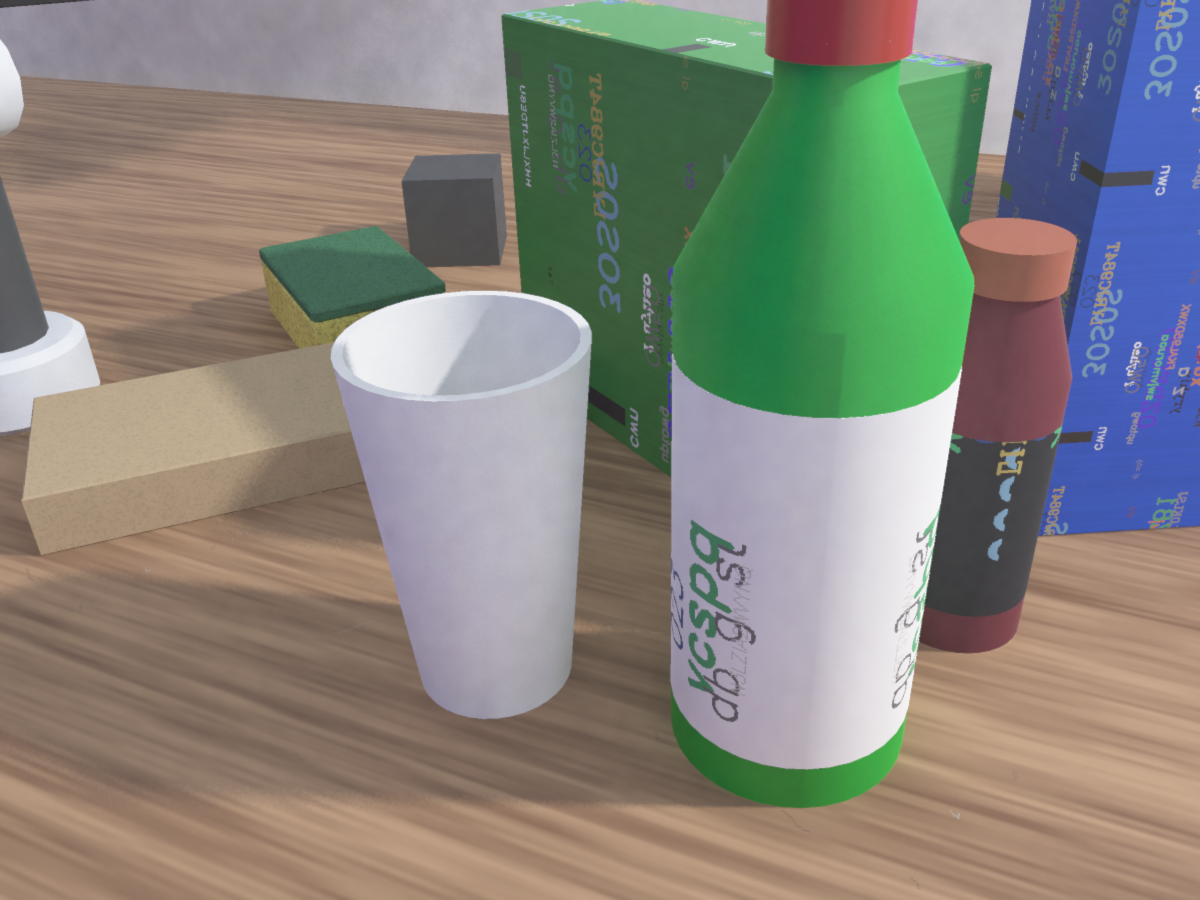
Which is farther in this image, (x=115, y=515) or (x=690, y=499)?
(x=115, y=515)

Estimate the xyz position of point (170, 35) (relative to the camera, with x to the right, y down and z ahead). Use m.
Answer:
(-0.463, -0.447, 1.151)

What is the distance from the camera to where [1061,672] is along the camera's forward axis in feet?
1.085

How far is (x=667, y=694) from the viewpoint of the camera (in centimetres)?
32.8

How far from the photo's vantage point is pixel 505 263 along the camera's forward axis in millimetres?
650

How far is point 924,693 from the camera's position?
1.065ft

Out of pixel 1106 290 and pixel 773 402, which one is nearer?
pixel 773 402

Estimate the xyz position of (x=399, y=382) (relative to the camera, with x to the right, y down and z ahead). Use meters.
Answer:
(-0.058, -0.020, 0.311)

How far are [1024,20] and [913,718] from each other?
0.677 metres

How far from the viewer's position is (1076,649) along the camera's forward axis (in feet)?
1.113

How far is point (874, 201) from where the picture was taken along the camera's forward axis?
0.709ft

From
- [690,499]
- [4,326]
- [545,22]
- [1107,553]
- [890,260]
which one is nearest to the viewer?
[890,260]

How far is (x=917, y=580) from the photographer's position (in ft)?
0.864

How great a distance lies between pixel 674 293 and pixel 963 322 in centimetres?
6.4

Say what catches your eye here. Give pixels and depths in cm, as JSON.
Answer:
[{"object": "cup", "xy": [476, 484], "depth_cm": 26.9}, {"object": "sponge", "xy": [340, 281], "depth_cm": 53.1}]

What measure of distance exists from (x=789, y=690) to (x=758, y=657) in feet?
0.040

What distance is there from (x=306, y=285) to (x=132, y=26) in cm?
82.9

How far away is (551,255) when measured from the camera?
45.9cm
